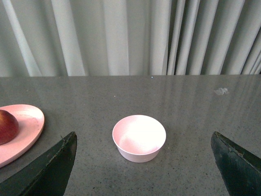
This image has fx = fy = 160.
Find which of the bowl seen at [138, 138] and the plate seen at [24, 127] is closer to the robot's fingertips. bowl
